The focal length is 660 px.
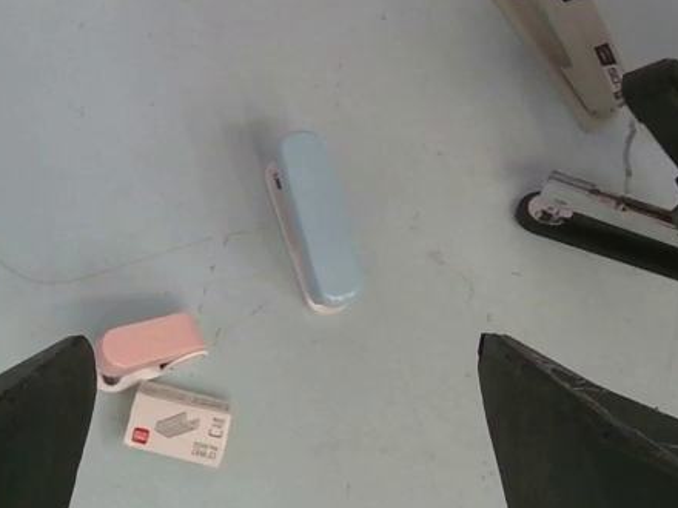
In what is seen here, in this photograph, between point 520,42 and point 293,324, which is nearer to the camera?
point 293,324

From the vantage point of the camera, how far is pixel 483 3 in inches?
20.63

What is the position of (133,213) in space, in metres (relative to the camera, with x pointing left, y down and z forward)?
(0.129, -0.025, 0.406)

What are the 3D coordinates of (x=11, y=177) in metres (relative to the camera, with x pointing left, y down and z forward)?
(0.203, -0.047, 0.396)

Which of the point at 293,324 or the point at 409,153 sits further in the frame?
the point at 409,153

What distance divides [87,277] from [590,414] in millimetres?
345

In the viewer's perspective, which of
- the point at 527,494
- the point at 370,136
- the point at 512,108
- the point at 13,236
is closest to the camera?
the point at 527,494

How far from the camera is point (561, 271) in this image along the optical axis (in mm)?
460

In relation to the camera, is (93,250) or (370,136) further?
(370,136)

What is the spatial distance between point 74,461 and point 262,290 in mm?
278

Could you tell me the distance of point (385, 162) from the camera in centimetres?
45.8

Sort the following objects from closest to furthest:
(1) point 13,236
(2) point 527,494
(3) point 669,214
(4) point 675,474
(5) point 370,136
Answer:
(4) point 675,474
(2) point 527,494
(1) point 13,236
(3) point 669,214
(5) point 370,136

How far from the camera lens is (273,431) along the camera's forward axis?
382 millimetres

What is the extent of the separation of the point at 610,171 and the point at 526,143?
0.07m

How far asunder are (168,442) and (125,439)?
23 mm

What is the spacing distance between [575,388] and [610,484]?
1.9 cm

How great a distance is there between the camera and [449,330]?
42.8cm

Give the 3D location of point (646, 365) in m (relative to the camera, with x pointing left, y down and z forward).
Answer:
(-0.203, 0.074, 0.451)

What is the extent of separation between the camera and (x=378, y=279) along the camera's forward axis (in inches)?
16.87

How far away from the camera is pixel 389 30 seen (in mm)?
496

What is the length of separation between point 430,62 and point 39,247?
302 millimetres

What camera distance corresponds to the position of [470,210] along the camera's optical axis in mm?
460

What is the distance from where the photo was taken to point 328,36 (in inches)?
19.00
